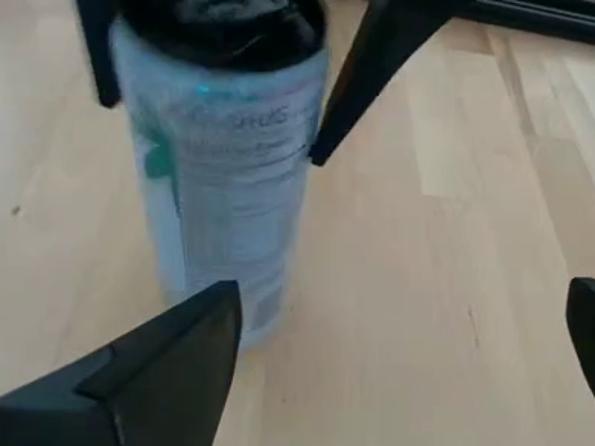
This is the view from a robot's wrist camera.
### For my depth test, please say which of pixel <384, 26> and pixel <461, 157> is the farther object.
Pixel <461, 157>

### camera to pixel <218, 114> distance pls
12.8 centimeters

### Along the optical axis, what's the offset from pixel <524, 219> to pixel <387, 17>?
-19.6 centimeters

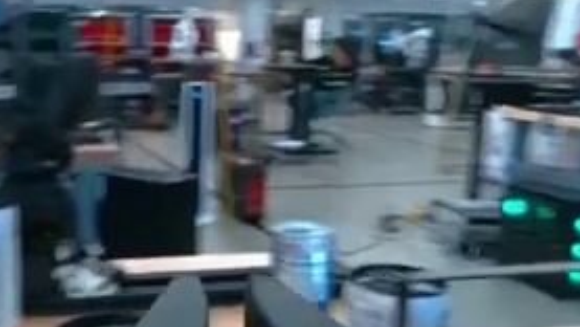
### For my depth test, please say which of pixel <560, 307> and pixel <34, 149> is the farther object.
Pixel <560, 307>

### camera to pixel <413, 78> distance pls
525.8 centimeters

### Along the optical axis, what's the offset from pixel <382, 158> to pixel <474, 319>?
-206.3 centimeters

